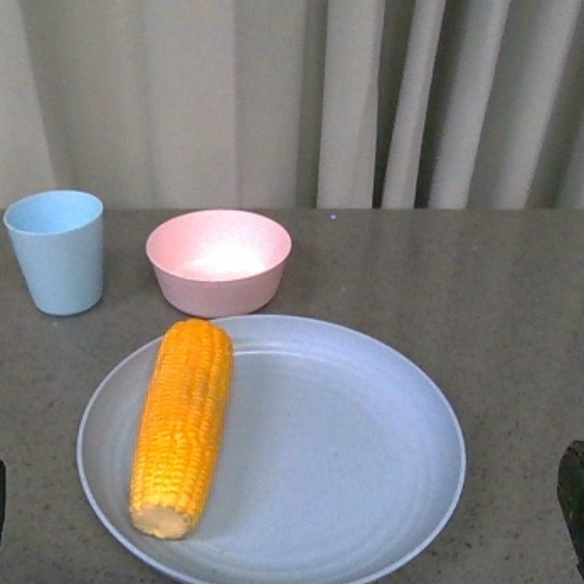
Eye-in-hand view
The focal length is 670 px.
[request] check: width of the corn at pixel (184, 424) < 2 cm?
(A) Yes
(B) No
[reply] B
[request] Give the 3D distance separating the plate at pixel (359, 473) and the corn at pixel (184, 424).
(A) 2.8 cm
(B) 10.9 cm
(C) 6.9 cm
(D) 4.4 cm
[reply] B
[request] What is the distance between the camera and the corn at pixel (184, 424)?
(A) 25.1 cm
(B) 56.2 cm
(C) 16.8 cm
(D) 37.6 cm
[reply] D
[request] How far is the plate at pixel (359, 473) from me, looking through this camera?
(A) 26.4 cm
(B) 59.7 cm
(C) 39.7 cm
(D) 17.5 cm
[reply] C
